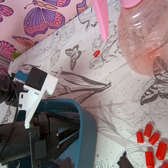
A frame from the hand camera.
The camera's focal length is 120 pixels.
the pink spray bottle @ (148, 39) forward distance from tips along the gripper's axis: 104 millimeters
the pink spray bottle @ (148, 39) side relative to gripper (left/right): right
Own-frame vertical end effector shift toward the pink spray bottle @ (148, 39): up
